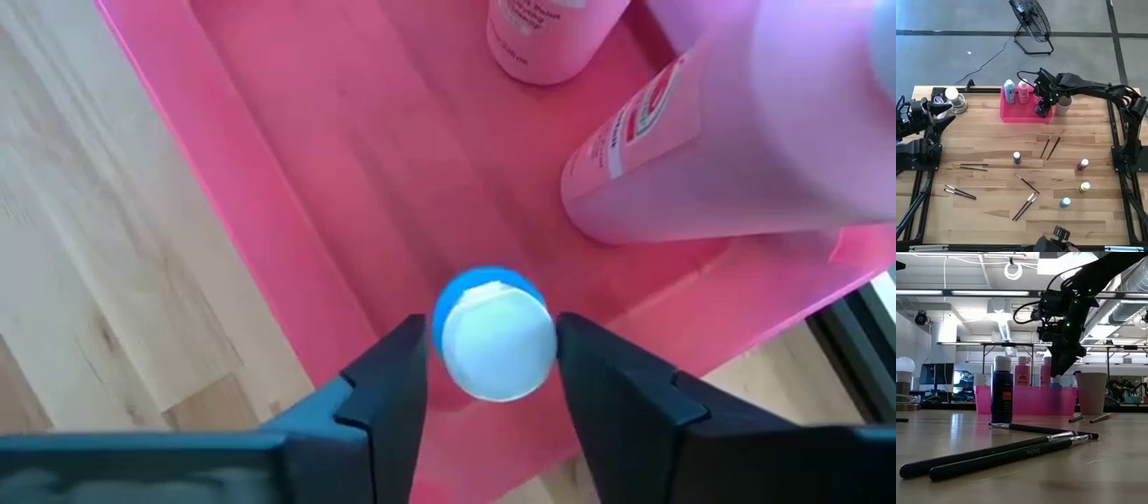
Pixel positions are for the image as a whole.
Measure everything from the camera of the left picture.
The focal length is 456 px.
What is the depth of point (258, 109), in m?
0.20
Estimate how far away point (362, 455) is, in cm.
5.3
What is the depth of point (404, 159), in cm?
20.5
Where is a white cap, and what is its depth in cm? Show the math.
Position in the image: (488, 336)
Edge pixels: (445, 321), (553, 365)
Apparent size = √((553 − 445)² + (365 − 321)²) = 117 px
True size ≈ 2.6 cm
Depth = focal length × true size / apparent size = 456 × 2.6 / 117 = 10.1 cm
